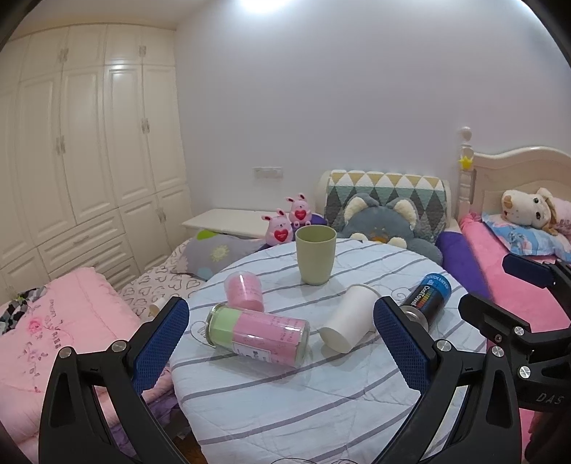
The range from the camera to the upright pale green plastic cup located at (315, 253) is 40.3 cm.
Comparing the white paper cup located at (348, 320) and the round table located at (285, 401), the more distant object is the white paper cup.
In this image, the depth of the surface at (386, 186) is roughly 107.7 cm.
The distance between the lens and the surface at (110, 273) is 140.1 cm.
